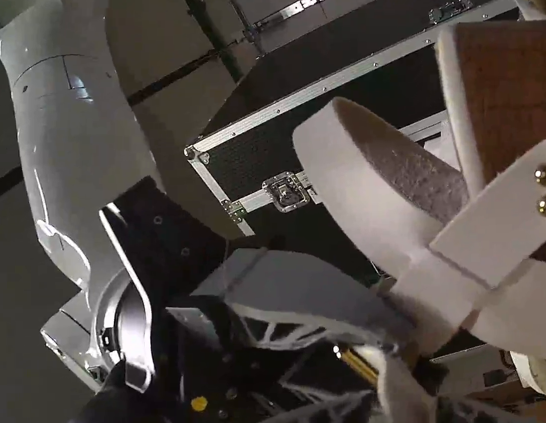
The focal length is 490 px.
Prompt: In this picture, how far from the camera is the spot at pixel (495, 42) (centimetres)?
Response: around 11.6 centimetres

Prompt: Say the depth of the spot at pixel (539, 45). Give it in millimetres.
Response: around 113 millimetres

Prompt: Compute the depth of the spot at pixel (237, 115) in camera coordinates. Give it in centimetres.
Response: around 133.7 centimetres

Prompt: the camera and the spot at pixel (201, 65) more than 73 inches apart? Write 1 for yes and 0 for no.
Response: 1

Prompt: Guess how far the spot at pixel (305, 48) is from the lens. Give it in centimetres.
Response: around 162.3 centimetres

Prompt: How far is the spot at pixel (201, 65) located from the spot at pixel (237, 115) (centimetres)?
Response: around 204.7 centimetres

